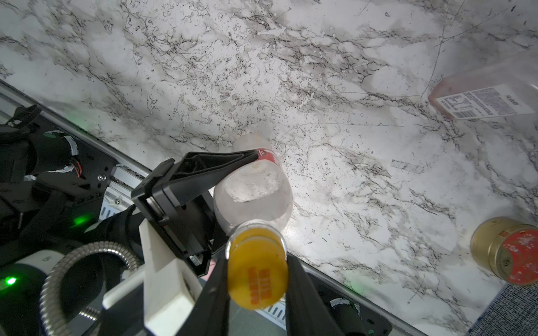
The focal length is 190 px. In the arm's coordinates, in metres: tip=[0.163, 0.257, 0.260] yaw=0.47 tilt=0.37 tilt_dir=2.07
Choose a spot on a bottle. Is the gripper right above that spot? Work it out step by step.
Bottle: at (475, 102)
Going straight down, the gripper lands at: (263, 270)
Gap right in the image ~ 0.290 m
Gap up in the image ~ 0.116 m
Image right, in the arm's axes = (cos(yaw), sin(yaw)) = (cos(0.47), sin(0.47)) = (0.892, 0.453)
Image up, in the arm's axes = (-sin(yaw), cos(yaw)) = (-0.453, 0.892)
Move = gap right * image right + gap up * image up = 0.290 * (0.892, 0.453) + 0.116 * (-0.453, 0.892) = (0.206, 0.235) m
Goal = tip + move = (0.163, 0.257) + (0.206, 0.235) = (0.369, 0.492) m
Length of the move = sqrt(0.206**2 + 0.235**2) = 0.313 m
Lined up (within 0.02 m)? 0.313 >= 0.02, so no
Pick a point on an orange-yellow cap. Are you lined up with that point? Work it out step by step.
Orange-yellow cap: at (256, 260)
Going straight down, the gripper lands at: (263, 270)
Gap right in the image ~ -0.002 m
Gap up in the image ~ 0.013 m
Image right, in the arm's axes = (cos(yaw), sin(yaw)) = (cos(0.47), sin(0.47)) = (0.892, 0.453)
Image up, in the arm's axes = (-sin(yaw), cos(yaw)) = (-0.453, 0.892)
Move = gap right * image right + gap up * image up = -0.002 * (0.892, 0.453) + 0.013 * (-0.453, 0.892) = (-0.008, 0.011) m
Goal = tip + move = (0.163, 0.257) + (-0.008, 0.011) = (0.155, 0.268) m
Length of the move = sqrt((-0.008)**2 + 0.011**2) = 0.014 m
Lined up (within 0.02 m)? 0.014 < 0.02, so yes
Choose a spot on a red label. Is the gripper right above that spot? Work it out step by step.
Red label: at (262, 154)
Going straight down, the gripper lands at: (263, 270)
Gap right in the image ~ -0.002 m
Gap up in the image ~ 0.051 m
Image right, in the arm's axes = (cos(yaw), sin(yaw)) = (cos(0.47), sin(0.47)) = (0.892, 0.453)
Image up, in the arm's axes = (-sin(yaw), cos(yaw)) = (-0.453, 0.892)
Move = gap right * image right + gap up * image up = -0.002 * (0.892, 0.453) + 0.051 * (-0.453, 0.892) = (-0.025, 0.045) m
Goal = tip + move = (0.163, 0.257) + (-0.025, 0.045) = (0.138, 0.302) m
Length of the move = sqrt((-0.025)**2 + 0.045**2) = 0.051 m
Lined up (within 0.02 m)? 0.051 >= 0.02, so no
